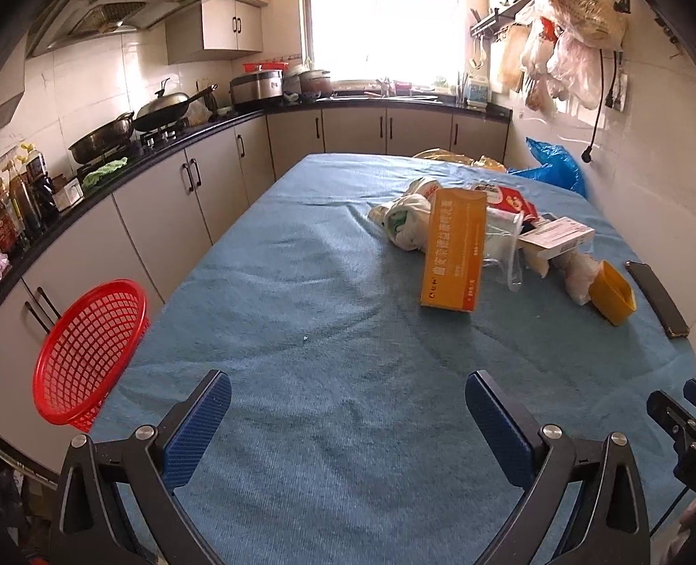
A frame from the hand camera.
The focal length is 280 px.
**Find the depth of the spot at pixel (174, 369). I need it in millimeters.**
182 mm

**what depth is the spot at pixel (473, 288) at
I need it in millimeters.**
205 mm

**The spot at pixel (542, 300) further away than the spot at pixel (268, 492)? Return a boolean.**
true

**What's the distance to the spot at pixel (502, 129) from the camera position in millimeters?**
1208 mm

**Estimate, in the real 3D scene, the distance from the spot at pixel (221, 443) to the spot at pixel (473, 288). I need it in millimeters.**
216 mm

